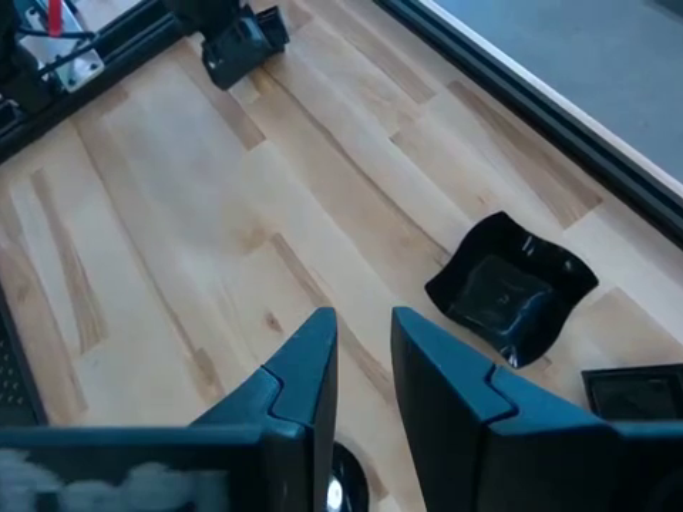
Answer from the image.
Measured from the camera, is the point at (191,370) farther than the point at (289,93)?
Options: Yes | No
No
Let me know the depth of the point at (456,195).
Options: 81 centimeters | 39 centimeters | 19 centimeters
39 centimeters
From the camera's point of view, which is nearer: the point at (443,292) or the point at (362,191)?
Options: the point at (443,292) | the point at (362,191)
the point at (443,292)
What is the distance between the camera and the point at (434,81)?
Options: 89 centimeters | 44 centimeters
44 centimeters
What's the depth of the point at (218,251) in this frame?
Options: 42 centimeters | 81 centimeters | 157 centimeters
42 centimeters
